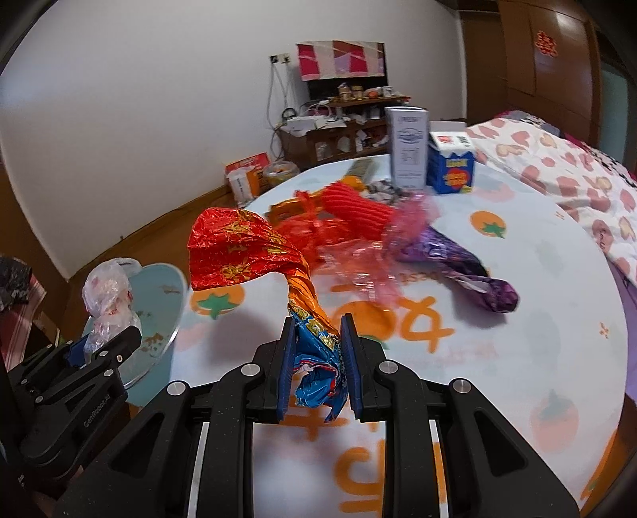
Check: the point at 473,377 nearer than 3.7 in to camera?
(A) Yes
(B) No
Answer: (B)
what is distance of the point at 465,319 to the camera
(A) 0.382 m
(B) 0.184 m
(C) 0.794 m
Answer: (B)
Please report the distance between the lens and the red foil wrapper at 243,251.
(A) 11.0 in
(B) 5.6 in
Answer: (B)
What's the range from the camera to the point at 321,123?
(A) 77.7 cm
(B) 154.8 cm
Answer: (B)
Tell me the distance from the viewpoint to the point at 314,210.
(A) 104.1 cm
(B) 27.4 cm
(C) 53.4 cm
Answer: (B)
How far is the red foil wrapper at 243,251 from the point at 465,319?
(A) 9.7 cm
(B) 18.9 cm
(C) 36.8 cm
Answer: (B)
